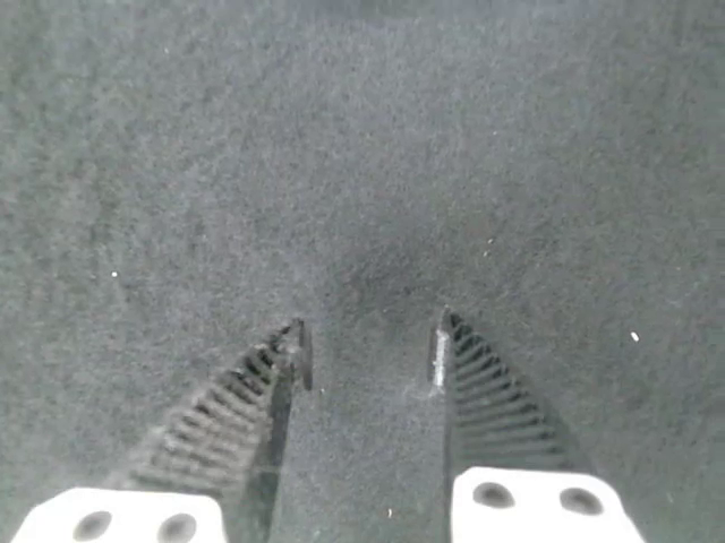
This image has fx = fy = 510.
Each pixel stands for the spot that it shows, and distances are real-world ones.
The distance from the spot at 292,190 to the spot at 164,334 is 4.9 centimetres.
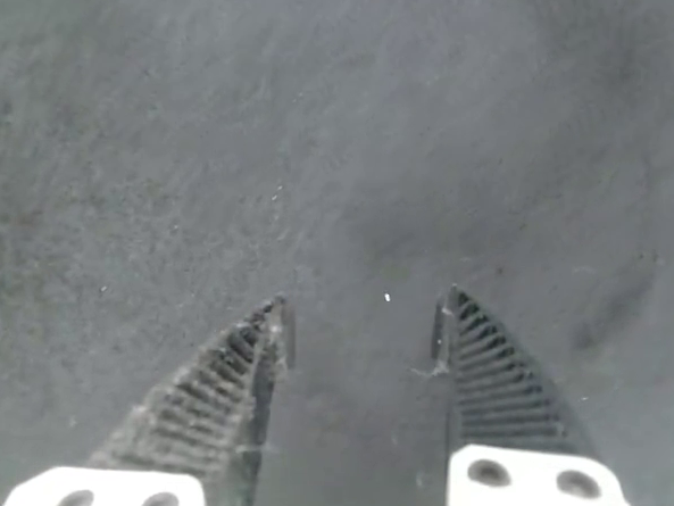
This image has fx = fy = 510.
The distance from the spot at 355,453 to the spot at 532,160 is 11.7 centimetres.
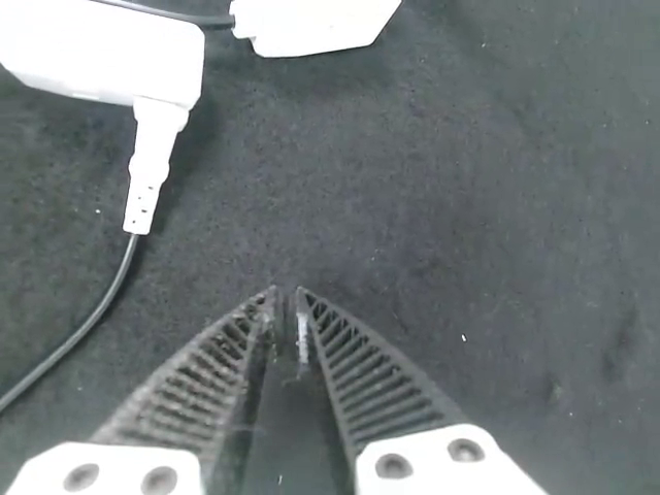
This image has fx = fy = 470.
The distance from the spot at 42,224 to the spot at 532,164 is 18.7 centimetres.
